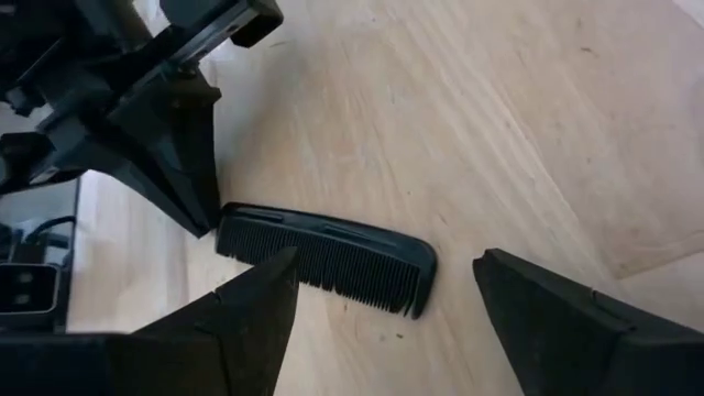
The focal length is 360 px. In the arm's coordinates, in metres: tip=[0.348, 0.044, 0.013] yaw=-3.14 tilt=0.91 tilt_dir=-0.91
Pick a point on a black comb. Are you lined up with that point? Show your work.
Black comb: at (365, 262)
Where the gripper would land, going straight down: (414, 268)
Error right in the picture ≈ -0.020 m
Error up in the picture ≈ 0.004 m
Picture right, in the arm's axes = (cos(yaw), sin(yaw)) = (cos(-3.14), sin(-3.14)) = (-1.000, -0.002)
Picture up, in the arm's axes = (-sin(yaw), cos(yaw)) = (0.002, -1.000)
Move = error right * picture right + error up * picture up = -0.020 * (-1.000, -0.002) + 0.004 * (0.002, -1.000) = (0.020, -0.004) m
New position = tip + move = (0.348, 0.044) + (0.020, -0.004) = (0.368, 0.040) m
Distance to move = sqrt(0.020^2 + (-0.004)^2) = 0.02040 m
Lined up (within 0.02 m)? 0.02040 >= 0.02, so no
